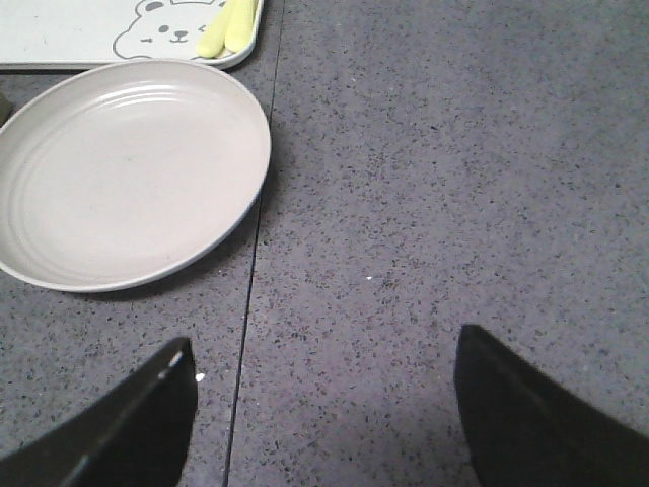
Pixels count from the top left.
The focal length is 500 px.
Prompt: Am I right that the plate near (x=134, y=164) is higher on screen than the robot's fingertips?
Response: Yes.

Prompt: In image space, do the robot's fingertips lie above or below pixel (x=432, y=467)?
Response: In the image, the robot's fingertips are above pixel (x=432, y=467).

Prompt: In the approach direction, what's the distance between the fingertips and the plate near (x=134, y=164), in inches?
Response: 10.3 in more.

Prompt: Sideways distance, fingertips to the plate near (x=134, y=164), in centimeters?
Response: Something like 13.8 cm to the left.

